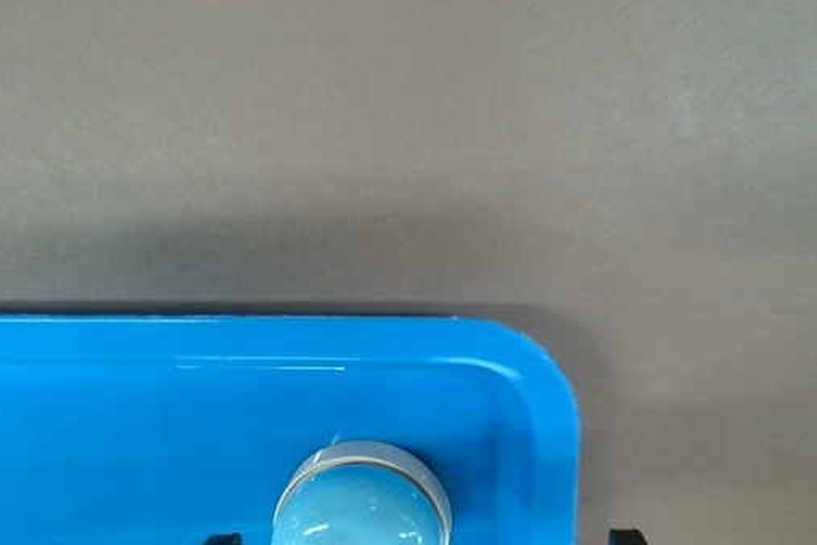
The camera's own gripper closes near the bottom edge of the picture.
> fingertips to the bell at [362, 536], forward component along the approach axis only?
Approx. 1.3 in.
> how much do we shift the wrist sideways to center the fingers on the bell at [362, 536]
Left: 0.9 in.
